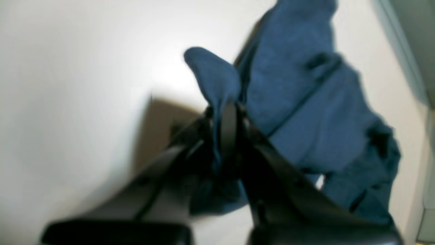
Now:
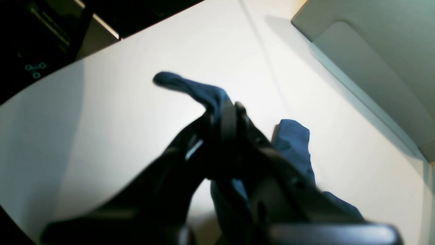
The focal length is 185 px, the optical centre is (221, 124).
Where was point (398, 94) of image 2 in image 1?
[434, 13]
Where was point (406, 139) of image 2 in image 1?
[418, 78]
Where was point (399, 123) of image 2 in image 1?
[417, 56]
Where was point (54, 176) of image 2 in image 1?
out of view
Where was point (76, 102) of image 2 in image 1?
out of view
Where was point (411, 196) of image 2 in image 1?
[410, 146]
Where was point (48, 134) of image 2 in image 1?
out of view
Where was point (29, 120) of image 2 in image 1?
out of view
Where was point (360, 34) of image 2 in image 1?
out of view
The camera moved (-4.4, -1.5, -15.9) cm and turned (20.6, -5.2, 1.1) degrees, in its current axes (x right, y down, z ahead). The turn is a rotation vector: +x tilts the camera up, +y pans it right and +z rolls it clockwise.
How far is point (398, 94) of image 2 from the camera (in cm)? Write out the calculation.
Same point in image 1: (434, 13)
Lens distortion: too large to triangulate
Estimated depth: about 59.5 cm
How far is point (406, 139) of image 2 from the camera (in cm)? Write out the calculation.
Same point in image 1: (418, 78)
Lens distortion: too large to triangulate
Estimated depth: about 62.3 cm
